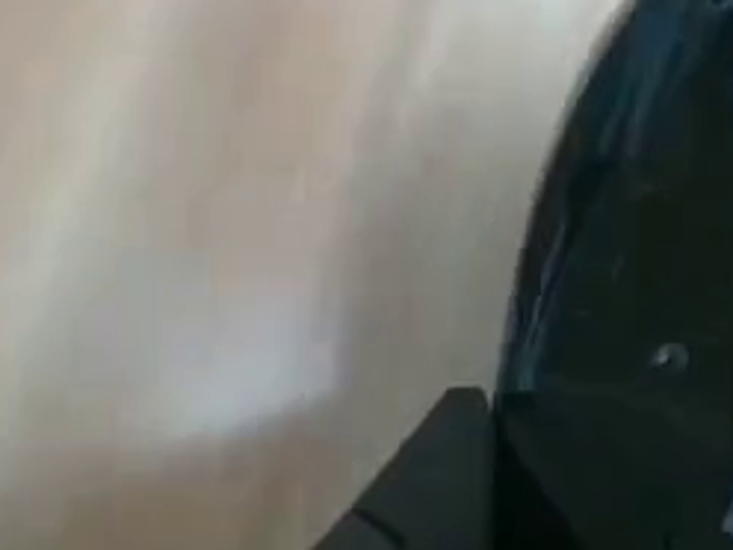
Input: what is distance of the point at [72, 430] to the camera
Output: Approximately 0.112 m.
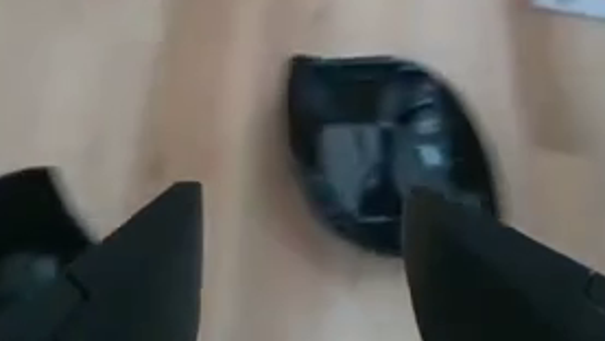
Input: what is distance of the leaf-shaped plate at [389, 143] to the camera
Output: Approximately 0.300 m.
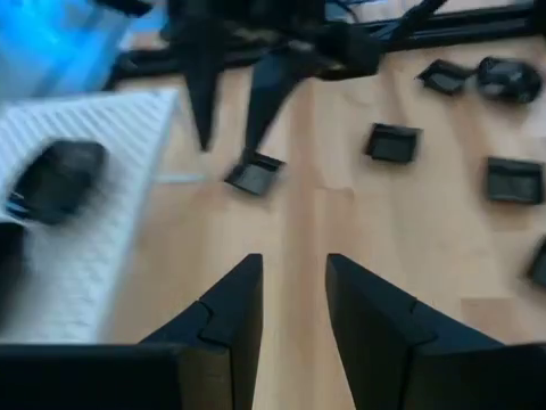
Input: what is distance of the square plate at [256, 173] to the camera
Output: Approximately 0.485 m.
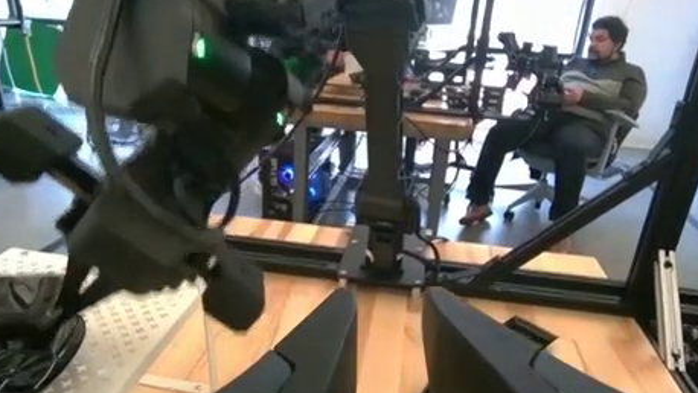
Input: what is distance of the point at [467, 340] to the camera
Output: Approximately 0.077 m.
